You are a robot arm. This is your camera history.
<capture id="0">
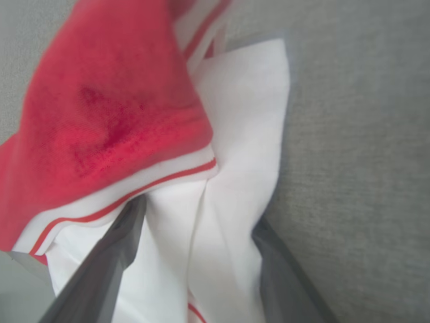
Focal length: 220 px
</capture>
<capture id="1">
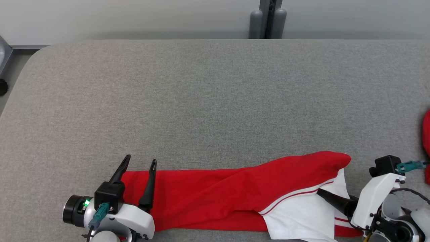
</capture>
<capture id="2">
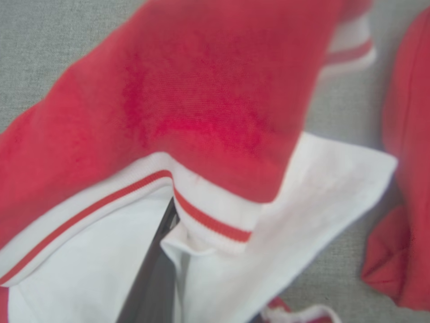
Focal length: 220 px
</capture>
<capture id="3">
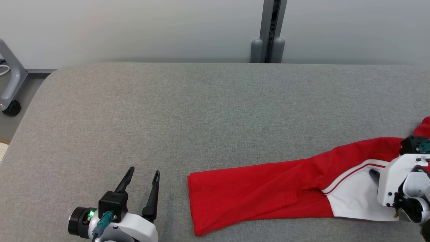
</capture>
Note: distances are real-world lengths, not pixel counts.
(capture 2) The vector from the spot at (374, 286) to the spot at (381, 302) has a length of 0.9 centimeters.
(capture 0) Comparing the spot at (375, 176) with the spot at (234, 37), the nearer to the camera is the spot at (375, 176).
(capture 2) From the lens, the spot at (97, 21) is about 14.5 centimeters away.
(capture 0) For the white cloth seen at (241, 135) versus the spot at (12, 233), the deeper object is the spot at (12, 233).
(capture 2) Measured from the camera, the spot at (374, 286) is 10.1 centimeters away.
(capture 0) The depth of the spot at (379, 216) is 6.6 centimeters.
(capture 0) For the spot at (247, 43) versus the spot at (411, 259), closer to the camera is the spot at (411, 259).
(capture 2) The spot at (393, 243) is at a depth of 10.4 centimeters.
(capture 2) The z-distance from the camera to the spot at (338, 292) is 10.1 centimeters.
